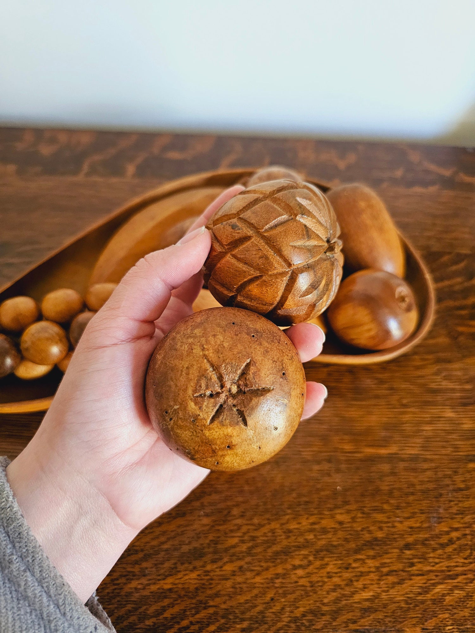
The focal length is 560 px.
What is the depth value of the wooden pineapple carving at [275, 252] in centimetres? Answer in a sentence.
The range from the camera to the wooden pineapple carving at [275, 252] is 22.5 centimeters.
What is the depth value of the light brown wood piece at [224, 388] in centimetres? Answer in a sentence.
The depth at the light brown wood piece at [224, 388] is 20.7 centimeters.
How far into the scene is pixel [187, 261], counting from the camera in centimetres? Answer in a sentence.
Along the camera's viewing axis, pixel [187, 261] is 24.4 centimeters out.
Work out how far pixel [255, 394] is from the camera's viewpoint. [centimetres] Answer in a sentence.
The z-distance from the camera to pixel [255, 394] is 20.8 centimeters.
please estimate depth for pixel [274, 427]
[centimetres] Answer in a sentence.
The distance between the lens and pixel [274, 427] is 21.1 centimeters.
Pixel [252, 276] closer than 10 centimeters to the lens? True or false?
False.
